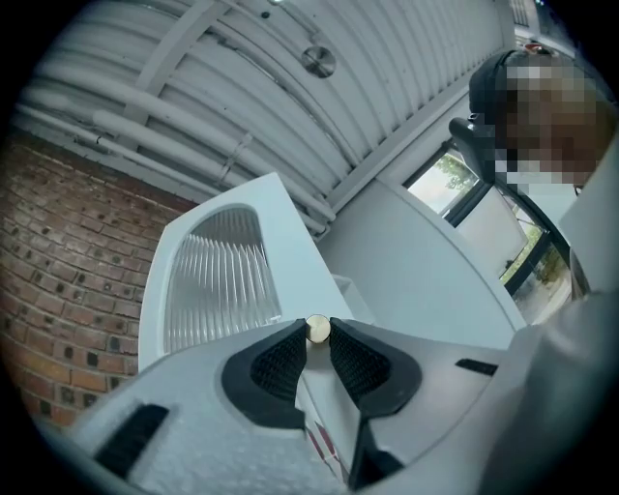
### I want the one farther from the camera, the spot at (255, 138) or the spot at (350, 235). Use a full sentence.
As for the spot at (255, 138) and the spot at (350, 235), the farther away is the spot at (350, 235).

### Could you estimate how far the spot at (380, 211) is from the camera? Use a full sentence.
Relative to the camera, the spot at (380, 211) sits at a depth of 1.26 m.

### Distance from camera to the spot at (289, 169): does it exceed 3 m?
No.

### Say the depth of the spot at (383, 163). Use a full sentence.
Along the camera's viewing axis, the spot at (383, 163) is 1.27 m out.

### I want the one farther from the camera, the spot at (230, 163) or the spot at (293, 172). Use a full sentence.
Of the spot at (230, 163) and the spot at (293, 172), the camera is farther from the spot at (293, 172).

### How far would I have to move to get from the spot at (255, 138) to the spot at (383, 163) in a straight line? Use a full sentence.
The actual distance between the spot at (255, 138) and the spot at (383, 163) is close to 1.20 m.

